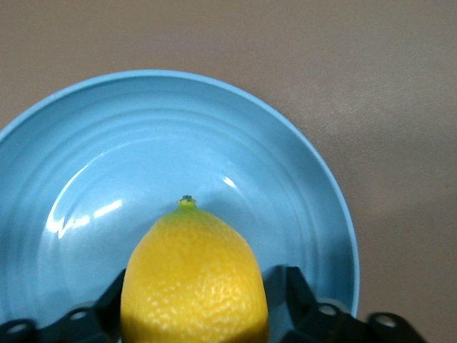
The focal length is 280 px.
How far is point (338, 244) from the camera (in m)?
0.138
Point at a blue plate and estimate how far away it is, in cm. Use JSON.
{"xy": [98, 158], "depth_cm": 14.5}
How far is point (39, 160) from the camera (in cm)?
13.4
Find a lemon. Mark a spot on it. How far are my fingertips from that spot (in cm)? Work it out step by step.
Where the fingertips would meet: at (212, 273), depth ≈ 16.4 cm
Lemon: at (193, 289), depth ≈ 9.6 cm
Ahead = object depth − fingertip depth = 9.6 − 16.4 = -6.8 cm
Right of the fingertips ≈ -0.2 cm
Down from the fingertips ≈ -1.9 cm
Total distance = √(ahead² + right² + down²) = √((-6.8)² + (-0.2)² + (-1.9)²) = 7.1 cm
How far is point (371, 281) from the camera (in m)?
0.155
